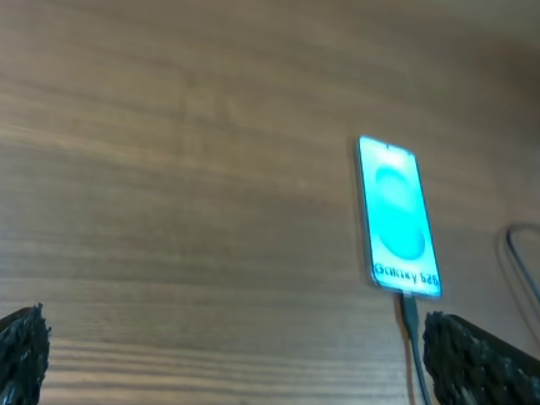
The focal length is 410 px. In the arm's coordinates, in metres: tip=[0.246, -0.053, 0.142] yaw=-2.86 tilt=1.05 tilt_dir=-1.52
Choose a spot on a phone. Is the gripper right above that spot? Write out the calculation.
Phone: pixel (398, 234)
Going straight down, the gripper lands at: (134, 390)
Gap right in the picture ≈ 0.202 m
Gap up in the picture ≈ 0.128 m
Picture right, in the arm's axes = (cos(yaw), sin(yaw)) = (cos(-2.86), sin(-2.86)) = (-0.961, -0.278)
Picture up, in the arm's axes = (-sin(yaw), cos(yaw)) = (0.278, -0.961)
Move = gap right × picture right + gap up × picture up = 0.202 × (-0.961, -0.278) + 0.128 × (0.278, -0.961) = (-0.159, -0.179) m
New position = tip + move = (0.246, -0.053) + (-0.159, -0.179) = (0.087, -0.232) m
Distance to move = √((-0.159)² + (-0.179)²) = 0.239 m
Lined up (within 0.02 m)? 0.239 ≥ 0.02, so no
